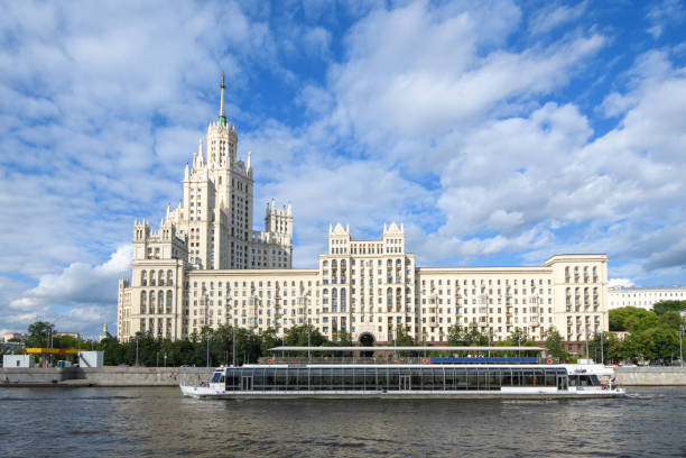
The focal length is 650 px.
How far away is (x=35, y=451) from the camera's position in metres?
52.3

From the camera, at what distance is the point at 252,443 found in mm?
54312

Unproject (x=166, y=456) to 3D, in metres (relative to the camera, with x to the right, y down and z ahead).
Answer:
(-13.37, 17.19, 49.38)

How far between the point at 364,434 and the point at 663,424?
30.5m

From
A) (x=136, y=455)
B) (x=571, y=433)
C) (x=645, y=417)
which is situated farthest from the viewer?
(x=645, y=417)

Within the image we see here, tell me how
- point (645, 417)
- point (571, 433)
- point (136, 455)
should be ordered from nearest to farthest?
point (136, 455) < point (571, 433) < point (645, 417)

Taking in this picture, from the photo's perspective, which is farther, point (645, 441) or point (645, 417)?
point (645, 417)

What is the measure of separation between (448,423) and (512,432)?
7.55m

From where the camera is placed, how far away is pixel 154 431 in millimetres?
61406

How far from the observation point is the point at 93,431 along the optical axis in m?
62.2

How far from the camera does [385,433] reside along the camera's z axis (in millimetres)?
59594

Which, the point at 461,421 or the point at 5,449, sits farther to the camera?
the point at 461,421

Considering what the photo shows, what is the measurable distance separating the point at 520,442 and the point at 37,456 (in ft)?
128

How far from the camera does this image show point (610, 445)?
54375 mm

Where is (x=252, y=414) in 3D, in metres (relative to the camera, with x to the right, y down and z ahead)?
(-10.21, 20.99, 73.75)

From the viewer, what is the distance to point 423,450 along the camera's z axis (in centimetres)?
5141

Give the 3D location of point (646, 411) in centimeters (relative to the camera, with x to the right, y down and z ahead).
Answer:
(3538, 2126, 7606)

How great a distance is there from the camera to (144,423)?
67.0 meters

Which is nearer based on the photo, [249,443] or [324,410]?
[249,443]

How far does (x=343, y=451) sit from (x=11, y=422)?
40114 millimetres

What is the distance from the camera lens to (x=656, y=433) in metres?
59.6

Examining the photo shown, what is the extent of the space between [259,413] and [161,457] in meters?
26.3

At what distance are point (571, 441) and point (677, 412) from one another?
26780mm
